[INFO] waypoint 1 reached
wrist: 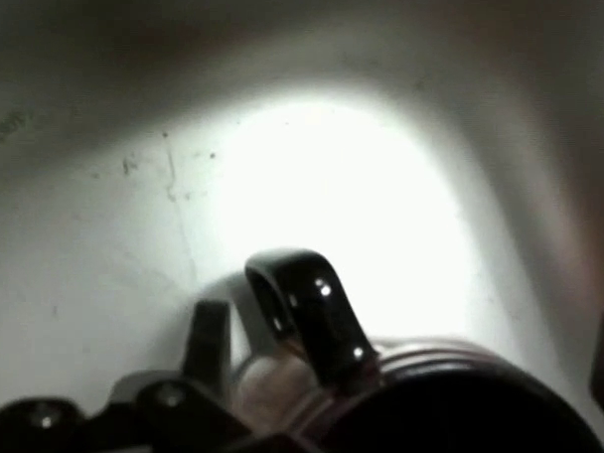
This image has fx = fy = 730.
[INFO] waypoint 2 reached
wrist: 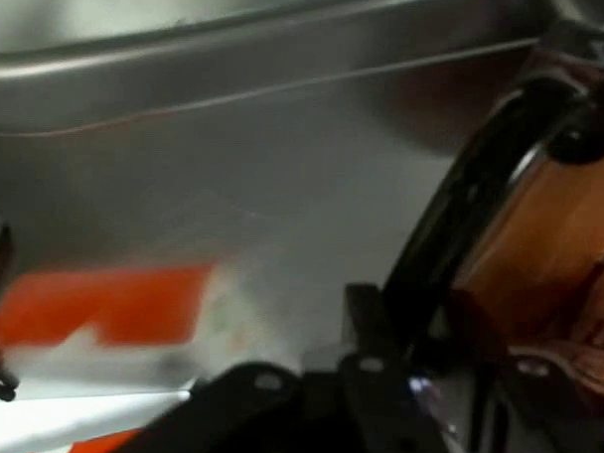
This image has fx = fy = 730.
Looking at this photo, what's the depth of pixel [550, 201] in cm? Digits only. 15.5
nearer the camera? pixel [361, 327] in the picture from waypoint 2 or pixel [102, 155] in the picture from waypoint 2 pixel [361, 327] in the picture from waypoint 2
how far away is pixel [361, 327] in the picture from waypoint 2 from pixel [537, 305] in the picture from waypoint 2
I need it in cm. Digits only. 4.3
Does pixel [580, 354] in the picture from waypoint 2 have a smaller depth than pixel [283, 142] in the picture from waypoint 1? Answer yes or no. Yes.
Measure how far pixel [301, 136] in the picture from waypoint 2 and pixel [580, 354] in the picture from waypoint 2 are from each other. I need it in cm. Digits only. 11.5
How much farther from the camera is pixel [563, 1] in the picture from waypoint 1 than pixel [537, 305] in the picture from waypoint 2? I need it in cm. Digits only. 9.5
